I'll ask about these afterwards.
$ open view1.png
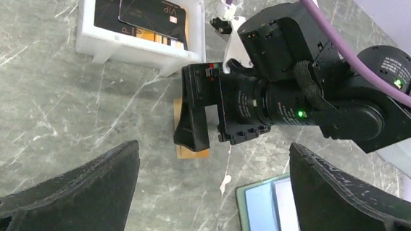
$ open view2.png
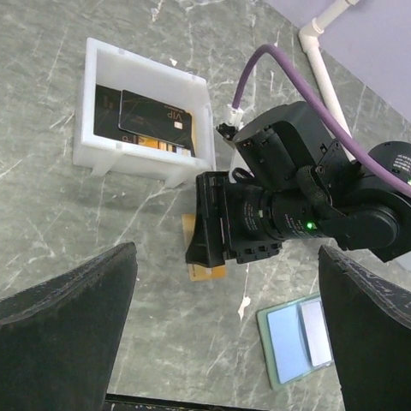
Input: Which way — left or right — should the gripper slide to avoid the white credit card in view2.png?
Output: left
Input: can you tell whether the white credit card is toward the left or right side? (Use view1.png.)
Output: right
